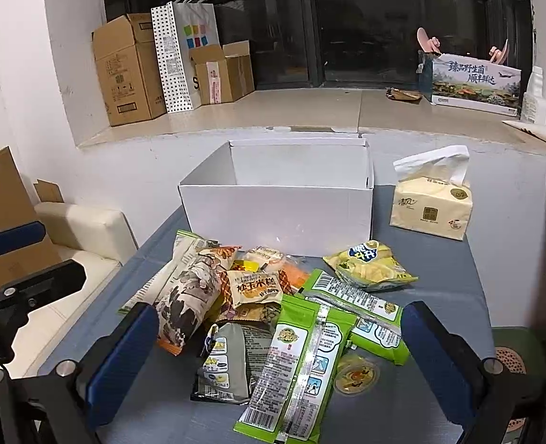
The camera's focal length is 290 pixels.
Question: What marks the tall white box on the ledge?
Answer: It has rows of small dark dots on one side and coloured squares on another.

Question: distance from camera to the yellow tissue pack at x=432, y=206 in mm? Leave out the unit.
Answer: 411

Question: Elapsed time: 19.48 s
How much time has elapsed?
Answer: 19.48 s

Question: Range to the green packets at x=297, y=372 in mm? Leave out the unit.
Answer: 245

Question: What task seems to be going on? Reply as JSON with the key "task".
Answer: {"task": "picking up snack packets and putting them in the white box"}

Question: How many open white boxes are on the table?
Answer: Just one

